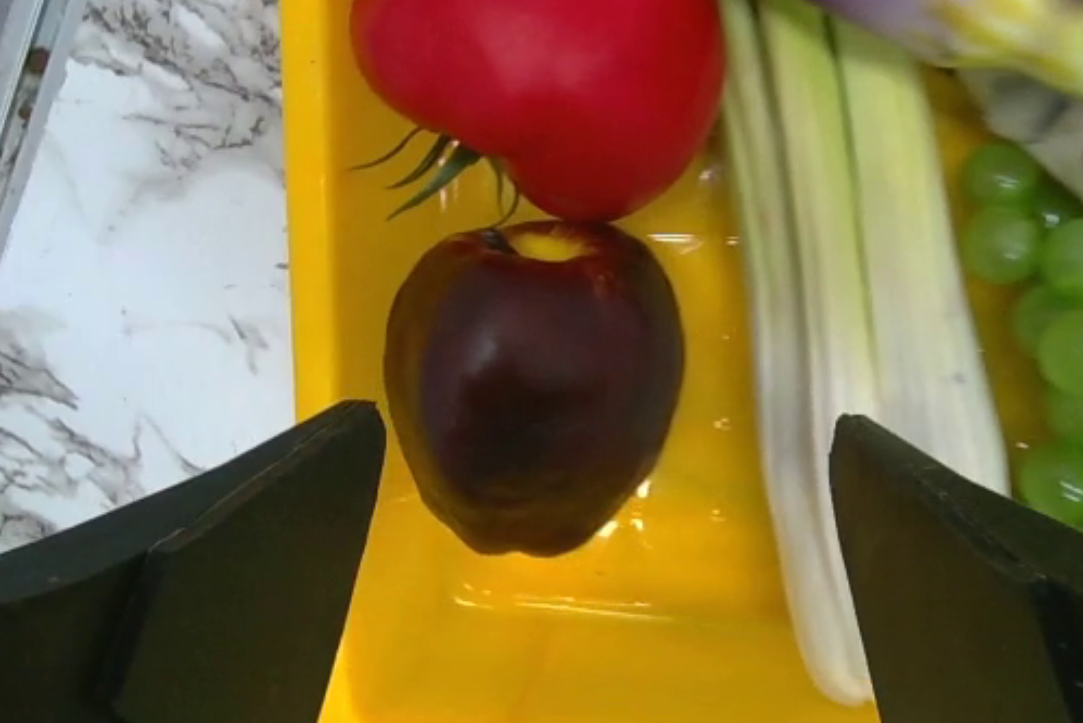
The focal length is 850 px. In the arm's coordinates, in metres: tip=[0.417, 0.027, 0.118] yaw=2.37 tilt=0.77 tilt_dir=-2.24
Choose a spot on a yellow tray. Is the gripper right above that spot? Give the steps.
Yellow tray: pixel (632, 665)
Where the gripper would land: (623, 399)
Offset right in the picture ~ -0.003 m
Offset up in the picture ~ -0.083 m
Picture right, in the arm's axes = (cos(yaw), sin(yaw)) = (cos(2.37), sin(2.37)) = (-0.717, 0.697)
Picture up, in the arm's axes = (-sin(yaw), cos(yaw)) = (-0.697, -0.717)
Move = offset right * picture right + offset up * picture up = -0.003 * (-0.717, 0.697) + (-0.083) * (-0.697, -0.717) = (0.060, 0.057) m
Goal = tip + move = (0.417, 0.027) + (0.060, 0.057) = (0.477, 0.084) m
Distance to move = sqrt(0.060**2 + 0.057**2) = 0.083 m
Lined up (within 0.02 m)? 0.083 >= 0.02, so no
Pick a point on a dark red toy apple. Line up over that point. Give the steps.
Dark red toy apple: pixel (534, 335)
Where the gripper would land: (623, 399)
Offset right in the picture ~ -0.017 m
Offset up in the picture ~ 0.015 m
Picture right, in the arm's axes = (cos(yaw), sin(yaw)) = (cos(2.37), sin(2.37)) = (-0.717, 0.697)
Picture up, in the arm's axes = (-sin(yaw), cos(yaw)) = (-0.697, -0.717)
Move = offset right * picture right + offset up * picture up = -0.017 * (-0.717, 0.697) + 0.015 * (-0.697, -0.717) = (0.002, -0.023) m
Goal = tip + move = (0.417, 0.027) + (0.002, -0.023) = (0.419, 0.004) m
Distance to move = sqrt(0.002**2 + (-0.023)**2) = 0.023 m
Already lined up (within 0.02 m)? 0.023 >= 0.02, so no
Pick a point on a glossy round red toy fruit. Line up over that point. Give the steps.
Glossy round red toy fruit: pixel (534, 20)
Where the gripper would land: (623, 399)
Offset right in the picture ~ -0.015 m
Offset up in the picture ~ 0.077 m
Picture right, in the arm's axes = (cos(yaw), sin(yaw)) = (cos(2.37), sin(2.37)) = (-0.717, 0.697)
Picture up, in the arm's axes = (-sin(yaw), cos(yaw)) = (-0.697, -0.717)
Move = offset right * picture right + offset up * picture up = -0.015 * (-0.717, 0.697) + 0.077 * (-0.697, -0.717) = (-0.043, -0.066) m
Goal = tip + move = (0.417, 0.027) + (-0.043, -0.066) = (0.374, -0.039) m
Distance to move = sqrt((-0.043)**2 + (-0.066)**2) = 0.079 m
Already lined up (within 0.02 m)? 0.079 >= 0.02, so no
